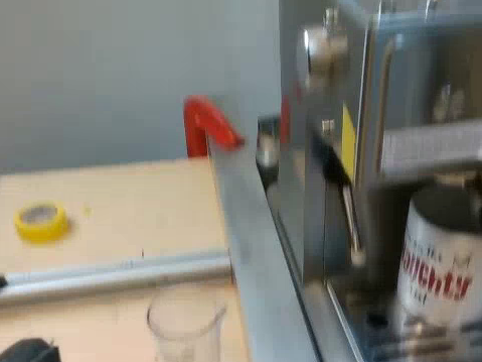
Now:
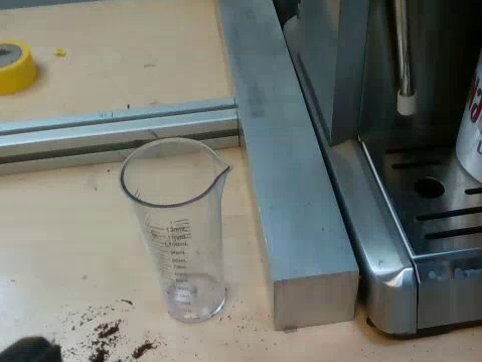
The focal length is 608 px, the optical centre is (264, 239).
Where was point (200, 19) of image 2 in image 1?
[200, 181]
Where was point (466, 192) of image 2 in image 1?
[405, 324]
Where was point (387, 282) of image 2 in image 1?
out of view
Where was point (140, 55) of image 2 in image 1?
[151, 210]
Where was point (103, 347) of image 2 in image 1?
out of view
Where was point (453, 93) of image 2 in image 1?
[392, 248]
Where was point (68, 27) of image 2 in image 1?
[93, 187]
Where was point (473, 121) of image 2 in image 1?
[405, 272]
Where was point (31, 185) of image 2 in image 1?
[65, 317]
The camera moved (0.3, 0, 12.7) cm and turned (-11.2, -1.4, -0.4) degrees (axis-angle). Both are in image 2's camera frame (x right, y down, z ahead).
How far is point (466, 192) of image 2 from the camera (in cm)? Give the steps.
Match in image 1: (405, 324)
Lens distortion: small
Without the rotation = (405, 324) rotated by (11.2, 1.4, 0.4) degrees = (419, 206)
Parallax in x = 419 − 466 = -47 px
Pixels from centre = 419 − 264 = 155 px
Depth = (focal length × move right − pixels from centre × move ahead) ÷ parallax = (608 × 0.3 − 155 × 12.7) ÷ (-47) = (182.4 − 1968.5) ÷ (-47) = -1786.1 ÷ (-47) = 38.0 cm
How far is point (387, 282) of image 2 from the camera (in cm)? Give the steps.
Match in image 1: out of view, so can't triangulate
Depth ≈ 35.0 cm
